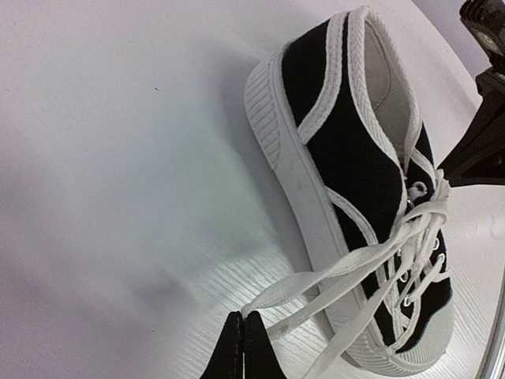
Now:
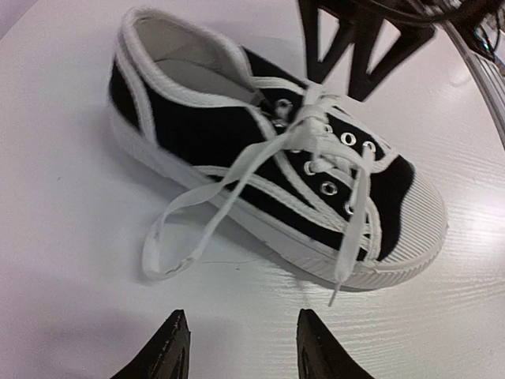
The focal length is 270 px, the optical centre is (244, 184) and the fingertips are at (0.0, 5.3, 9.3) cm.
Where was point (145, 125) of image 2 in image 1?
[311, 117]
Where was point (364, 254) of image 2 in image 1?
[392, 342]
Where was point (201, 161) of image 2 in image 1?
[337, 188]
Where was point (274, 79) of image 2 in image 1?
[428, 162]
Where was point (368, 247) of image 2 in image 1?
[399, 338]
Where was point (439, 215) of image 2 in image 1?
[444, 340]
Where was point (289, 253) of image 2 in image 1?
[336, 306]
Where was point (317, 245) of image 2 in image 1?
[367, 313]
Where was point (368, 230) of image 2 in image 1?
[407, 325]
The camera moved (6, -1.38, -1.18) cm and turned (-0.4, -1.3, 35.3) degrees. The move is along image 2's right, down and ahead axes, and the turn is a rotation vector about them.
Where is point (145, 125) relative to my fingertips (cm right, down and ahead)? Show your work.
Same point in image 1: (311, 117)
Lens distortion: small
Without the rotation = (311, 117) rotated by (0.4, 1.3, -35.3) degrees = (265, 86)
Shift in x = 265 - 145 = 120 px
Pixels from centre = 265 - 244 = 21 px
Depth = (focal length · move right - pixels from centre · move ahead) / shift = (270 · 6 - 21 · (-1.18)) / 120 = (1620 - (-24.78)) / 120 = 1644.78 / 120 = 13.7 cm
Right of the camera ≈ -5.4 cm
Down from the camera ≈ -3.2 cm
Offset = (right, down, depth) - fingertips = (-5.4, -3.2, 13.7) - (0.0, 5.3, 9.3) = (-5.4, -8.5, 4.4) cm
Would closing now pinch that exact spot? no
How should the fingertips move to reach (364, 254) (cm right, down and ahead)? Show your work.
Same point in image 1: (392, 342)
Lens distortion: too large to triangulate
Depth ≈ 13.0 cm
Right of the camera ≈ 6.3 cm
Down from the camera ≈ 3.7 cm
Offset = (right, down, depth) - fingertips = (6.3, 3.7, 13.0) - (0.0, 5.3, 9.3) = (6.3, -1.6, 3.7) cm
Would closing now pinch that exact spot? no
